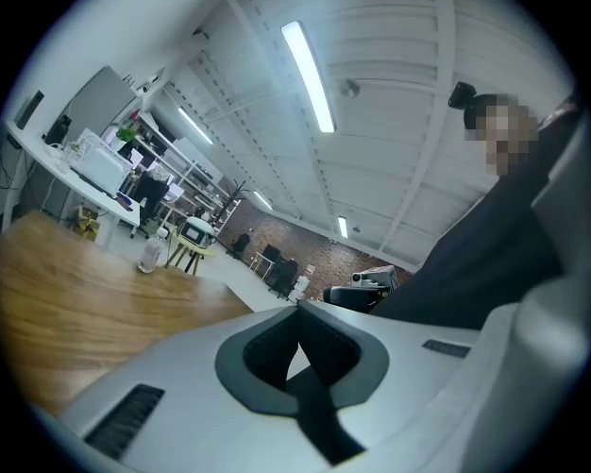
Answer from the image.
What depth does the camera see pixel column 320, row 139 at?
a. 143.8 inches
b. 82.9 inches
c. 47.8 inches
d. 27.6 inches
b
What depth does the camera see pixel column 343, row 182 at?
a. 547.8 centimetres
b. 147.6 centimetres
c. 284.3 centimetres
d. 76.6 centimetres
c
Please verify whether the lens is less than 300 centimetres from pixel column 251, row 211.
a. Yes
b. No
b
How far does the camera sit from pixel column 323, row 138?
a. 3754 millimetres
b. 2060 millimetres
b
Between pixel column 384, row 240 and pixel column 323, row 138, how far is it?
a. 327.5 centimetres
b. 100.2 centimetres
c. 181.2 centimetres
a
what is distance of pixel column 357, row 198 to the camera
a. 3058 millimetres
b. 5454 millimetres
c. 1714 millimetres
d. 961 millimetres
a
